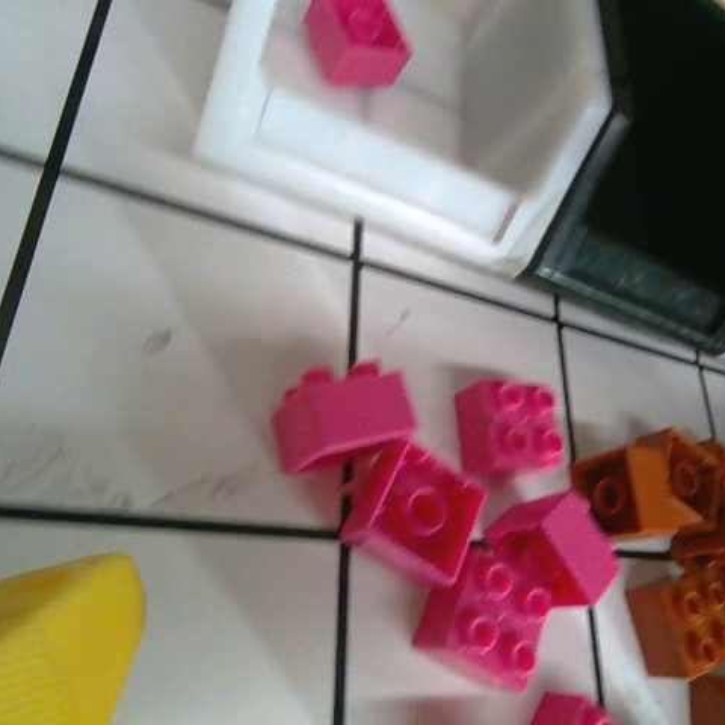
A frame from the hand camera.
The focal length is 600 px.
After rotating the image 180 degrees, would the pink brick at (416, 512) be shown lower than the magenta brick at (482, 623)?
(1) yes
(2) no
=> 1
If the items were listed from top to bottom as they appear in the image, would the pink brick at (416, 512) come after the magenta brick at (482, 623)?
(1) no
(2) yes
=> 1
